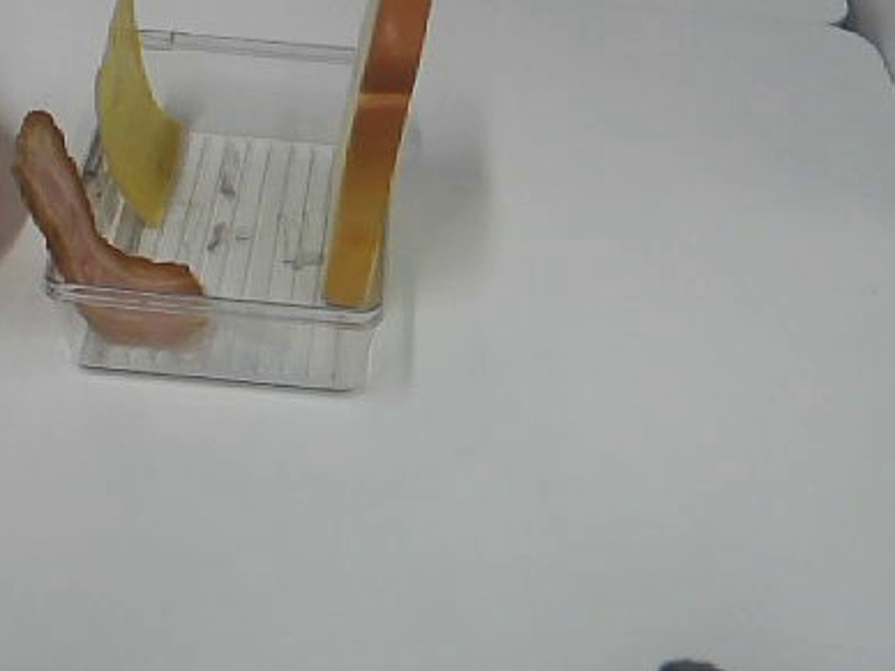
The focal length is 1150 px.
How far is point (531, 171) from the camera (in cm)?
57.0
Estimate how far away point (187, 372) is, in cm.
46.9
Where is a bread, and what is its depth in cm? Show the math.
Pixel: (397, 12)
Edge pixels: (347, 118), (402, 128)
Span in the image = sqrt((402 - 347)^2 + (128 - 118)^2) = 56 px
True span: about 2.1 cm
Distance = focal length * true span / span in the image = 1150 * 2.1 / 56 = 43.1 cm
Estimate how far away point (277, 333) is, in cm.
44.9
